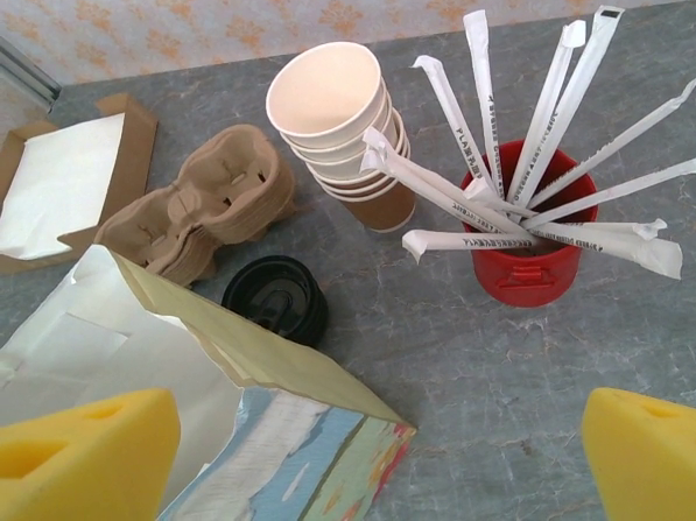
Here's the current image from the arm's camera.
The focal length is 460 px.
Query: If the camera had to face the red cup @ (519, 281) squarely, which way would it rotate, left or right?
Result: right
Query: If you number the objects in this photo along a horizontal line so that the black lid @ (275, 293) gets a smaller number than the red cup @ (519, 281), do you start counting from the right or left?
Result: left
